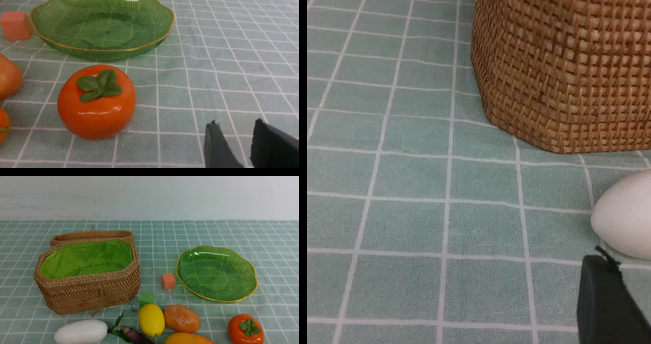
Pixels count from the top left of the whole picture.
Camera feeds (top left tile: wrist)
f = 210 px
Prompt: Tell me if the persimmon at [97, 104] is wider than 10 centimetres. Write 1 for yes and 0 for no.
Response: 0

